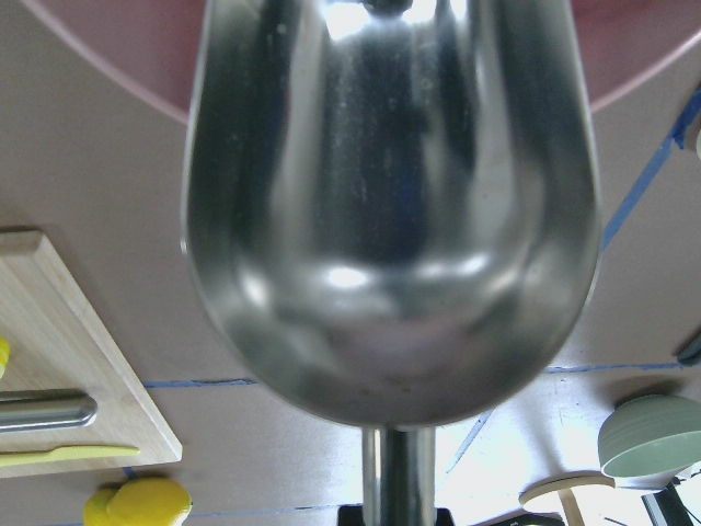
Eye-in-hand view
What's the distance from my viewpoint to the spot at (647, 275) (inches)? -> roughly 15.0 in
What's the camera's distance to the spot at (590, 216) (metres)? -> roughly 0.119 m
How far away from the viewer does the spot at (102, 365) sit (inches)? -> roughly 14.8 in
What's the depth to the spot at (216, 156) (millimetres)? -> roughly 115 mm
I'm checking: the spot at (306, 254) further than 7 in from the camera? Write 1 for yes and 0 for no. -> 0
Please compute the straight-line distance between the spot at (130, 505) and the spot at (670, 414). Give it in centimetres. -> roughly 58.9 cm
